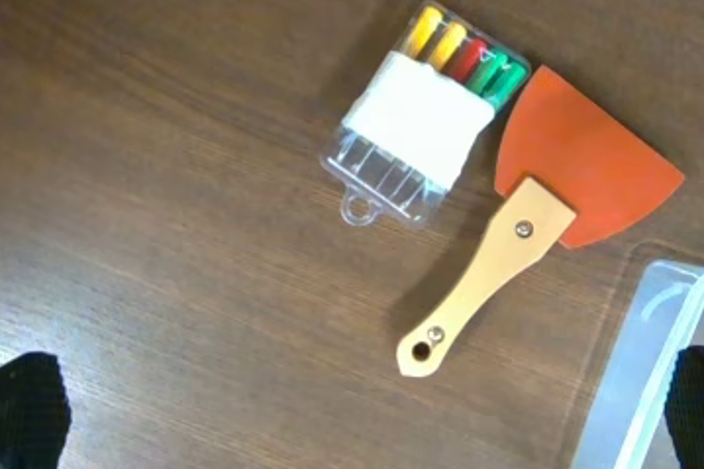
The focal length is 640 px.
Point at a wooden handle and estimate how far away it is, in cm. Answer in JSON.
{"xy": [534, 216], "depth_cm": 34.8}
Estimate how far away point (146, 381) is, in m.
0.386
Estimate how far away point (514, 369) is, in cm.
36.3
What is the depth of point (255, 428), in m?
0.378
